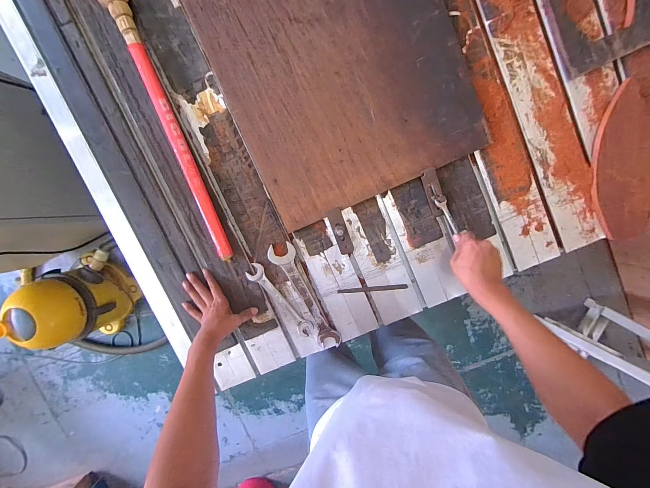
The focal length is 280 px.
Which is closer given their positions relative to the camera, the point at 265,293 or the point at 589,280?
the point at 265,293

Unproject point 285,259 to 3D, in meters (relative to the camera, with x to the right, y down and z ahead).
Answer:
(-0.082, 0.032, 0.596)

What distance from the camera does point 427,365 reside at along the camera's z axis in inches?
24.25

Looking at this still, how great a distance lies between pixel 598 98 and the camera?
544 millimetres

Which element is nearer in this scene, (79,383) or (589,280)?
(589,280)

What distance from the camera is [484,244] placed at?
0.513 m

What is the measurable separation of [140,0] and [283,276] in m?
0.608

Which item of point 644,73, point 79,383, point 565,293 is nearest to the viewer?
point 644,73

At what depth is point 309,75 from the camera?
1.779ft

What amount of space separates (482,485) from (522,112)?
61.6 cm

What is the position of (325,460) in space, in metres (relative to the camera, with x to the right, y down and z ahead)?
(0.000, 0.216, 0.284)

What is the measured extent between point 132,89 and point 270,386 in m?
1.372

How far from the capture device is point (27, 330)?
1053 millimetres

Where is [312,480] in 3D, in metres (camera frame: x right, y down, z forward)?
(-0.012, 0.224, 0.269)

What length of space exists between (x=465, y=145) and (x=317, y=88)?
0.306 meters

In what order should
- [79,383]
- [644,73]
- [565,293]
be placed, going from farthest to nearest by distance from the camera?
1. [79,383]
2. [565,293]
3. [644,73]

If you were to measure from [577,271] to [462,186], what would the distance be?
3.975 feet

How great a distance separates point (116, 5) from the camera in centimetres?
52.6

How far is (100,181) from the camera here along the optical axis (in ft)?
1.998

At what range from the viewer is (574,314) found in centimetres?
137.2

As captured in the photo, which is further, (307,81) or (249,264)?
(249,264)

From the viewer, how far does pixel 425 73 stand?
532mm

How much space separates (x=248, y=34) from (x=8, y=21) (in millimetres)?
490
